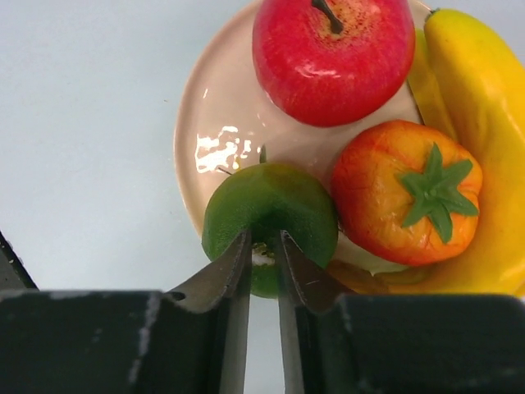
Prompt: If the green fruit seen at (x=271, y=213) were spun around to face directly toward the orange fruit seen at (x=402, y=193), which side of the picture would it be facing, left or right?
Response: right

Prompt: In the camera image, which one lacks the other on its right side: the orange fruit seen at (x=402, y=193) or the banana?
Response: the banana

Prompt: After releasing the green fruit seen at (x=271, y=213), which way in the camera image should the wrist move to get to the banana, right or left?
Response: right

